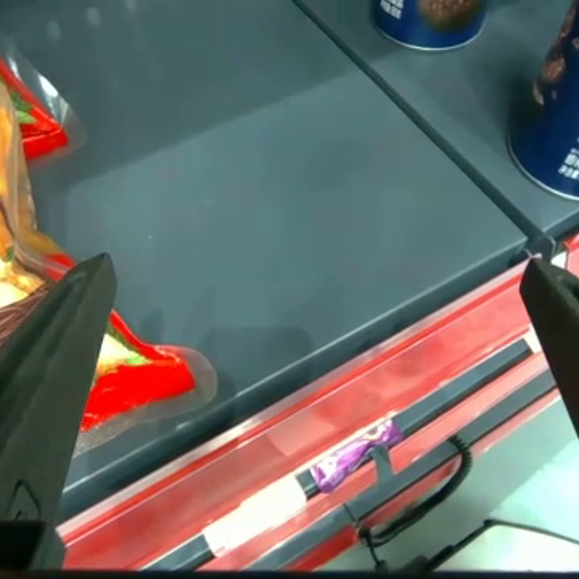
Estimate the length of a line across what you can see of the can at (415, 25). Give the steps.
Real size ≈ 5.8 cm
Opposite edges: (377, 25), (481, 25)
Size in pixels = 481 - 377 = 104 px
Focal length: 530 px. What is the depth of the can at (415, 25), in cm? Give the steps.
Distance from the camera = focal length * real size / size in pixels = 530 * 5.8 / 104 = 29.6 cm
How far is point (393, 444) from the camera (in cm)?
59.9
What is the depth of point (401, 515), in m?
1.006
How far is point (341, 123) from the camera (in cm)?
26.7
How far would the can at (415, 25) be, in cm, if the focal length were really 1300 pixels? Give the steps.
Distance from the camera = focal length * real size / size in pixels = 1300 * 5.8 / 104 = 72.5 cm
